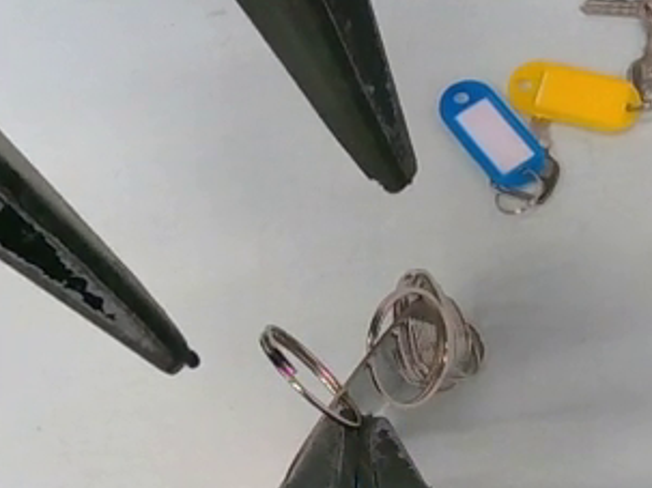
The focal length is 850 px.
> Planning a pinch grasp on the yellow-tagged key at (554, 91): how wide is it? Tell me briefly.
A gripper closing on the yellow-tagged key at (554, 91) needs an opening of about 2.1 centimeters.
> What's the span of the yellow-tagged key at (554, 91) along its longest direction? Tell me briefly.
The longest measurement of the yellow-tagged key at (554, 91) is around 4.8 centimeters.
